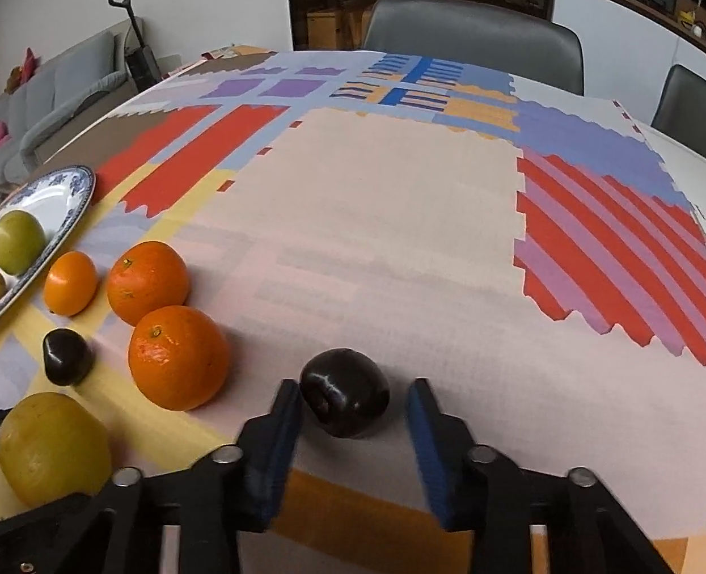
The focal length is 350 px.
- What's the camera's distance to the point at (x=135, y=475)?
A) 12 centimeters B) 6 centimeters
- B)
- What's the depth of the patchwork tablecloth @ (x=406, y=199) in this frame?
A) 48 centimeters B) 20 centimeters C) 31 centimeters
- B)
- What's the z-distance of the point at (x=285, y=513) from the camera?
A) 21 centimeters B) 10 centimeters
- B)
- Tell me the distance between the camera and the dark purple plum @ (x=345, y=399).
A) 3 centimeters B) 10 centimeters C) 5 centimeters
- B)
